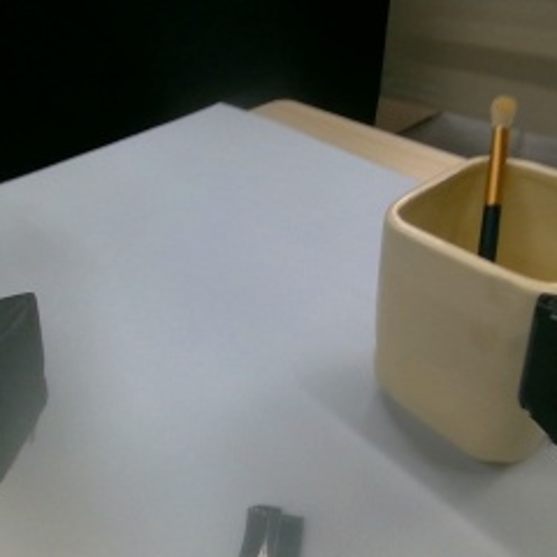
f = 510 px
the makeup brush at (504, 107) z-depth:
23 cm.
